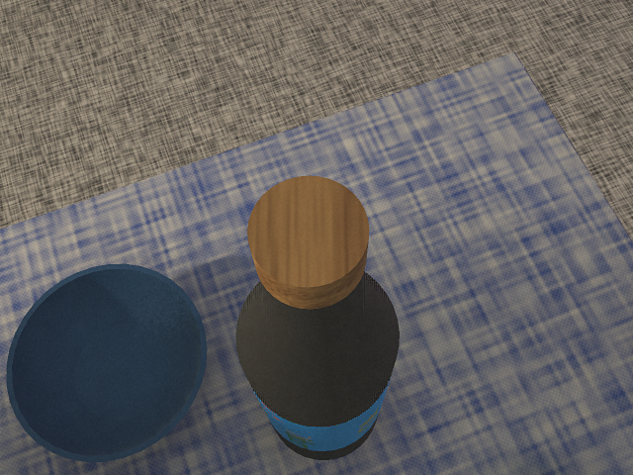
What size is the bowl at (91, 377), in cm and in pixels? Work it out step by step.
True span ≈ 10.3 cm
Endpoints: (32, 437), (181, 288)
Span in the image = √((181 - 32)² + (437 - 288)²) = 211 px
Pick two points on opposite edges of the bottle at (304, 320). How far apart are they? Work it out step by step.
True span ≈ 5.6 cm
Endpoints: (236, 341), (387, 296)
Span in the image = √((387 - 236)² + (341 - 296)²) = 158 px
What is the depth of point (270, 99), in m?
1.469
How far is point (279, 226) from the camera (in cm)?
17.4
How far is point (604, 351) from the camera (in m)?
0.393
